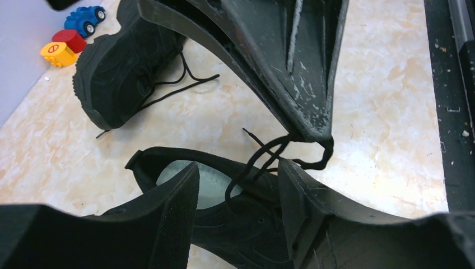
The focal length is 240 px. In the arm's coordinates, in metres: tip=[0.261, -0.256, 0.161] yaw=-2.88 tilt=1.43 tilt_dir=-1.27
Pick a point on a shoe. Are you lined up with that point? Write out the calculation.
Shoe: at (238, 229)
Where the gripper would land if it went straight down: (258, 191)
Error right in the image ≈ -0.020 m
Error up in the image ≈ -0.025 m
Image right, in the arm's axes = (cos(yaw), sin(yaw)) = (cos(-2.88), sin(-2.88)) = (-0.966, -0.259)
Image up, in the arm's axes = (-sin(yaw), cos(yaw)) = (0.259, -0.966)
Move = error right · image right + error up · image up = -0.020 · (-0.966, -0.259) + (-0.025) · (0.259, -0.966) = (0.013, 0.029) m
Goal = tip + move = (0.261, -0.256) + (0.013, 0.029) = (0.274, -0.227) m
Distance to move = √(0.013² + 0.029²) = 0.032 m
Lined up (within 0.02 m)? 0.032 ≥ 0.02, so no
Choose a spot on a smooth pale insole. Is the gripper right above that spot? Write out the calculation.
Smooth pale insole: at (215, 181)
Where the gripper would land if it went straight down: (258, 191)
Error right in the image ≈ -0.036 m
Error up in the image ≈ 0.011 m
Image right, in the arm's axes = (cos(yaw), sin(yaw)) = (cos(-2.88), sin(-2.88)) = (-0.966, -0.259)
Image up, in the arm's axes = (-sin(yaw), cos(yaw)) = (0.259, -0.966)
Move = error right · image right + error up · image up = -0.036 · (-0.966, -0.259) + 0.011 · (0.259, -0.966) = (0.038, -0.001) m
Goal = tip + move = (0.261, -0.256) + (0.038, -0.001) = (0.299, -0.257) m
Distance to move = √(0.038² + (-0.001)²) = 0.038 m
Lined up (within 0.02 m)? 0.038 ≥ 0.02, so no
